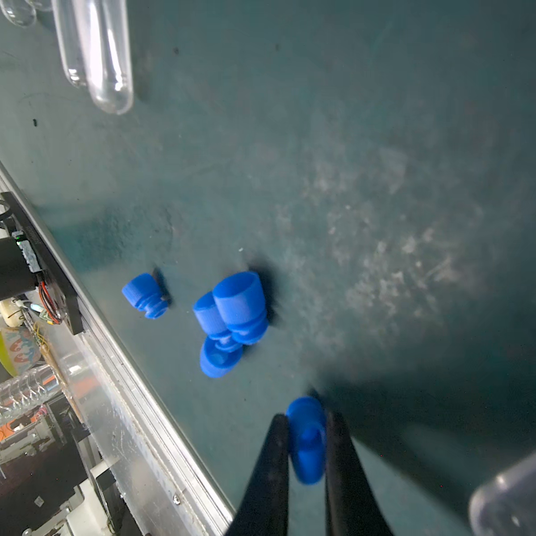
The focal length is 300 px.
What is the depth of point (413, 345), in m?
0.07
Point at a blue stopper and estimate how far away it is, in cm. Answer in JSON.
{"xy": [306, 416], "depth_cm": 9.3}
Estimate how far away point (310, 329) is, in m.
0.10
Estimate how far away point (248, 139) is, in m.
0.09
